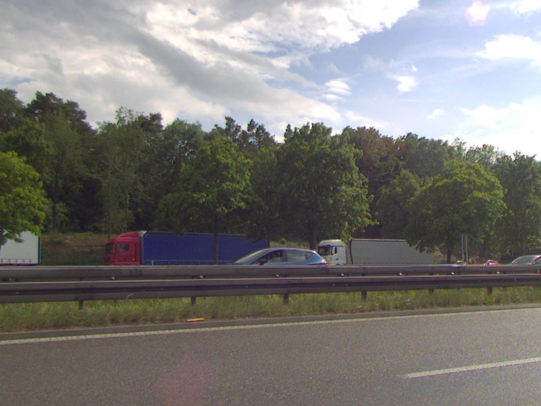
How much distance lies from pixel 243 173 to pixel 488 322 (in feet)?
107

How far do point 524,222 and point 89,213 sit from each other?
55887mm

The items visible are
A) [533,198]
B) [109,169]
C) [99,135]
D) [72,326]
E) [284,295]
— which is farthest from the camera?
[109,169]

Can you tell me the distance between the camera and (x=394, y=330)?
896cm

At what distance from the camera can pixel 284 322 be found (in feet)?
31.0

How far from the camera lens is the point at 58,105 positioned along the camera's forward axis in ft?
240

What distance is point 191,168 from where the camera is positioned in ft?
131

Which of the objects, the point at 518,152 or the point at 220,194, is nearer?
the point at 220,194

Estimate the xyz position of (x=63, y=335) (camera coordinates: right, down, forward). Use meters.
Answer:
(-3.26, 2.01, 9.32)

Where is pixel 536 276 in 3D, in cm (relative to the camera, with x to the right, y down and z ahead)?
(708, 187, 1489)

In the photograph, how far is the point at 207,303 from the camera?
10.6 m

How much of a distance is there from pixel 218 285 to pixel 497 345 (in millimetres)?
5195

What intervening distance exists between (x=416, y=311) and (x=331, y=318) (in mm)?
1823

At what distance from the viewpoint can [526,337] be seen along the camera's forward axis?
8288 millimetres

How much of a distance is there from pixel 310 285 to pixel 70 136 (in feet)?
211

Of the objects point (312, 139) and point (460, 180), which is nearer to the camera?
point (312, 139)

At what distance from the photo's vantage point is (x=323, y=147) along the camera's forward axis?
41.6 meters

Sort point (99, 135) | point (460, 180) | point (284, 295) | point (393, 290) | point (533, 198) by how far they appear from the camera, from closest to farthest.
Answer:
point (284, 295) < point (393, 290) < point (460, 180) < point (533, 198) < point (99, 135)

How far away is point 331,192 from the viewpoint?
42634mm

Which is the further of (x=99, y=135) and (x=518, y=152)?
(x=99, y=135)

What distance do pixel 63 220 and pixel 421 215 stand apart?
47.1 m

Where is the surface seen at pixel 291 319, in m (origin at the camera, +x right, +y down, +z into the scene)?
(0.41, 2.12, 10.90)

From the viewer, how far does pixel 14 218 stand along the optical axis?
1410 inches
